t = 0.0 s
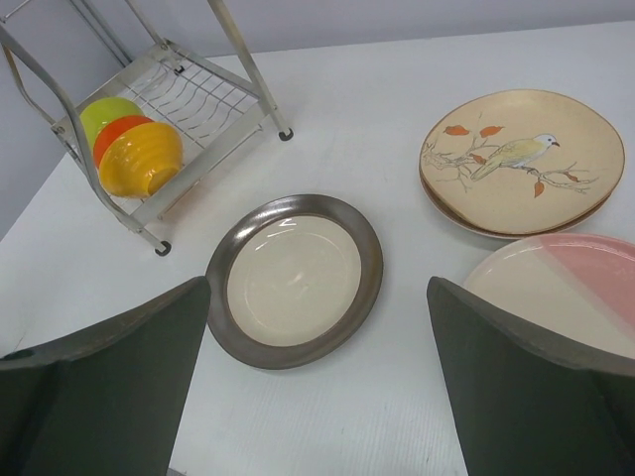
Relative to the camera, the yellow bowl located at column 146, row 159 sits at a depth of 49 cm.
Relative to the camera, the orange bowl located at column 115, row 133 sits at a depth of 51 cm.
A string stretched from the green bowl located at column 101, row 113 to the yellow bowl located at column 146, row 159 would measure 14 cm.
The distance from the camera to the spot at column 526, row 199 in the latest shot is 43 cm.
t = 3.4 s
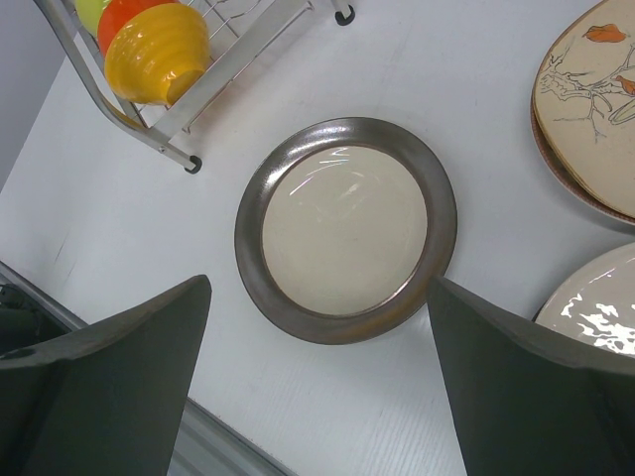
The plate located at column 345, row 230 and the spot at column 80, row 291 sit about 39 cm from each other.
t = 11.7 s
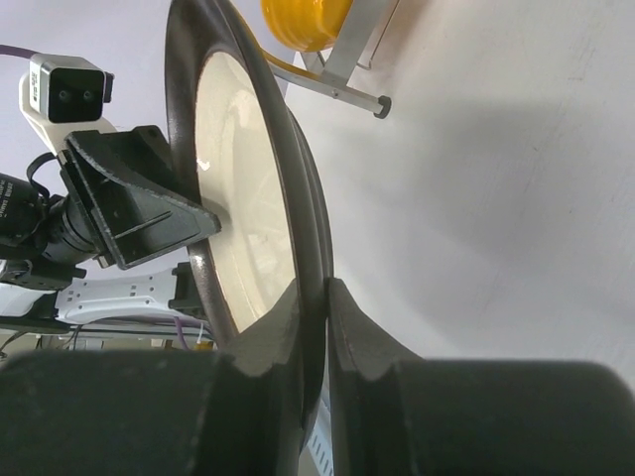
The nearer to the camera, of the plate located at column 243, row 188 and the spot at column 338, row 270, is the plate located at column 243, row 188.
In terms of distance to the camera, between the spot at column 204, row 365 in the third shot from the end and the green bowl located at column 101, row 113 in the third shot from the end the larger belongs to the green bowl located at column 101, row 113 in the third shot from the end.
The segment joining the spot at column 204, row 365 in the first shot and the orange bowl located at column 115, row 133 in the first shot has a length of 33 cm.
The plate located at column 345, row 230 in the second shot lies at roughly 40 cm from the camera.
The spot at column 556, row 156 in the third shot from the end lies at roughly 44 cm from the camera.
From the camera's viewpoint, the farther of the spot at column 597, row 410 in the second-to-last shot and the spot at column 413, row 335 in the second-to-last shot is the spot at column 413, row 335 in the second-to-last shot.
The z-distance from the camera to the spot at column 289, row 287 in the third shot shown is 13 cm.
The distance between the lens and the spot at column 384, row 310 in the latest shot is 36 cm.
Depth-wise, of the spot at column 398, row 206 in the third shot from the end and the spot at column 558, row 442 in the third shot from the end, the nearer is the spot at column 558, row 442 in the third shot from the end.
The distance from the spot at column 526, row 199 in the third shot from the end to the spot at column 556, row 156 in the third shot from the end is 7 cm.
